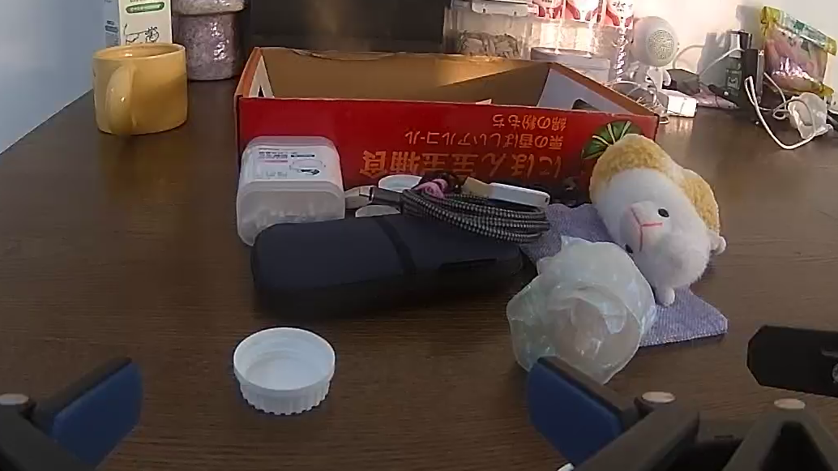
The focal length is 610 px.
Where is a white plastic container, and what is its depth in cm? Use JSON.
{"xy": [292, 179], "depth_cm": 34.7}
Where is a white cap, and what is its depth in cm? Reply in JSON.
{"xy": [283, 369], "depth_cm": 23.4}
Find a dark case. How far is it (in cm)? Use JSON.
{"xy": [337, 267], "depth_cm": 29.2}
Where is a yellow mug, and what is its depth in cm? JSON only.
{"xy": [138, 83], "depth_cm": 53.0}
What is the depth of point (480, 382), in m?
0.25
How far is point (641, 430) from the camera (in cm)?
8.1
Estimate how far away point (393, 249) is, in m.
0.30
